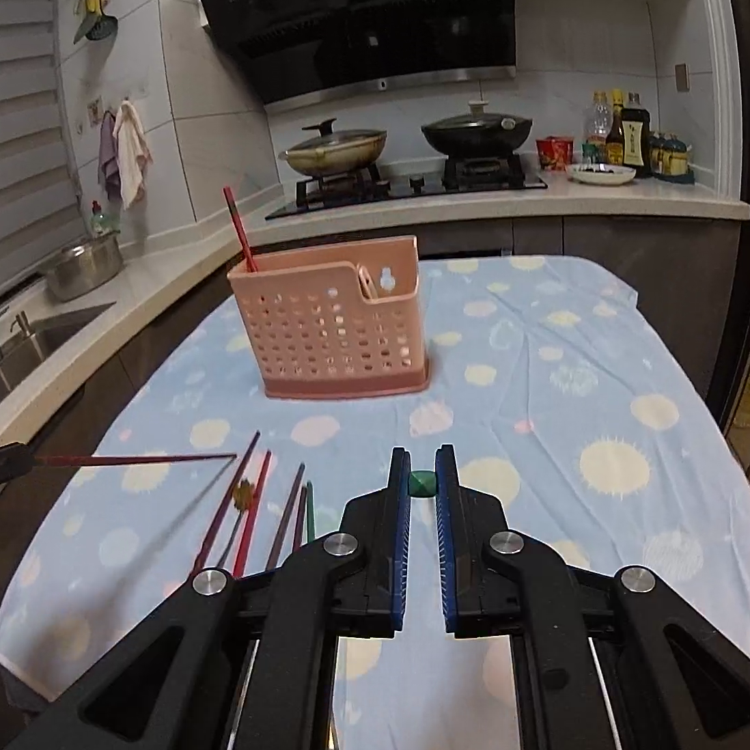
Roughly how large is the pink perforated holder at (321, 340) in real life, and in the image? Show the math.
Real size ≈ 15.9 cm
Edges: (320, 246), (336, 398)
Size in pixels = √((336 − 320)² + (398 − 246)²) = 153 px
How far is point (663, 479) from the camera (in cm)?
29.3
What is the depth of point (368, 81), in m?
1.201
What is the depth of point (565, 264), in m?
0.675
